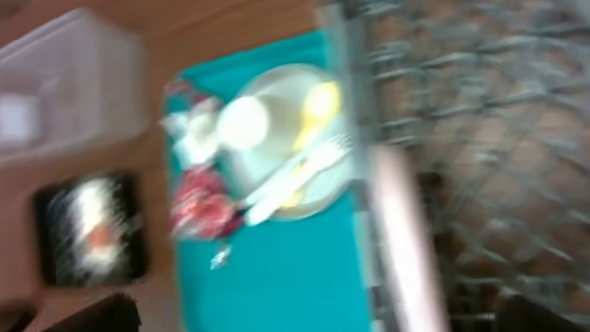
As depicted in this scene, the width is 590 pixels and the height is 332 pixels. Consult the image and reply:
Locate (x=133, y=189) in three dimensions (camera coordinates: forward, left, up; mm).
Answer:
(645, 268, -40)

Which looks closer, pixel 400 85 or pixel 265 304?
pixel 400 85

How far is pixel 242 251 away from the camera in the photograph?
0.526 meters

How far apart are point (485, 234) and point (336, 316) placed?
20.1 cm

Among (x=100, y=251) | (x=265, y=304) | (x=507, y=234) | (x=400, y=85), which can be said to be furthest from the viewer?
(x=100, y=251)

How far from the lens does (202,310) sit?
0.567 meters

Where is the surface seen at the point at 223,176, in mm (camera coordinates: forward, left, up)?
(528, 97, -15)

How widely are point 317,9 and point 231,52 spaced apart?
13.8 centimetres

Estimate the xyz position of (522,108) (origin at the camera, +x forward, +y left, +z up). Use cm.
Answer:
(34.9, -21.6, 5.5)

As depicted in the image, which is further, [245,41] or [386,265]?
[245,41]

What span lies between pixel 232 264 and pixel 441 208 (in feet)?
0.977

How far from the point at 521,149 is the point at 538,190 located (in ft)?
0.136

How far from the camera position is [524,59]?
0.346 m

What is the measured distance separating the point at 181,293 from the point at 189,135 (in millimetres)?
239

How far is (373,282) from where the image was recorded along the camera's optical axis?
32.7 cm

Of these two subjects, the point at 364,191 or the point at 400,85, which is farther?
the point at 400,85

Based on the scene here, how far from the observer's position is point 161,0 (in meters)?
0.607

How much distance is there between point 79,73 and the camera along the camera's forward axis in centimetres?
72.2

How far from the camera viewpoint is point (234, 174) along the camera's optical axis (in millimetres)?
517

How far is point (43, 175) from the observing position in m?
0.790

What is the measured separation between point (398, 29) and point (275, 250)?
0.305m

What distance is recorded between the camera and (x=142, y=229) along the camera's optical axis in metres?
0.636

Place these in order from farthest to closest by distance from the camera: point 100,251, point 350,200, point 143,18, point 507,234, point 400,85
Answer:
point 100,251 → point 143,18 → point 350,200 → point 400,85 → point 507,234
